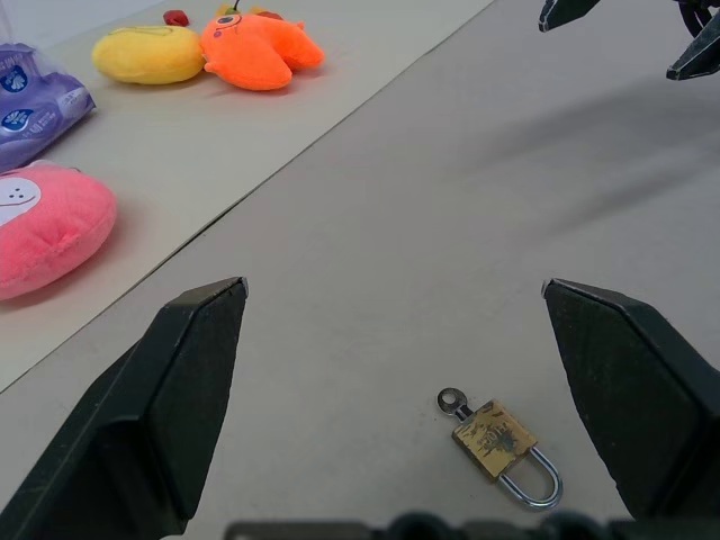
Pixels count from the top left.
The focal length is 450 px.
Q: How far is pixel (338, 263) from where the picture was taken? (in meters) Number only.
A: 0.249
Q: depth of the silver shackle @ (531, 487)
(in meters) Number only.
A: 0.163
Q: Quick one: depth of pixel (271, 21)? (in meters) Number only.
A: 0.402
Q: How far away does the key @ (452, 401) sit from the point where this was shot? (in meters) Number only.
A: 0.187
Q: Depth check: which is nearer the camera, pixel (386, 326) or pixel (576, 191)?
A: pixel (386, 326)
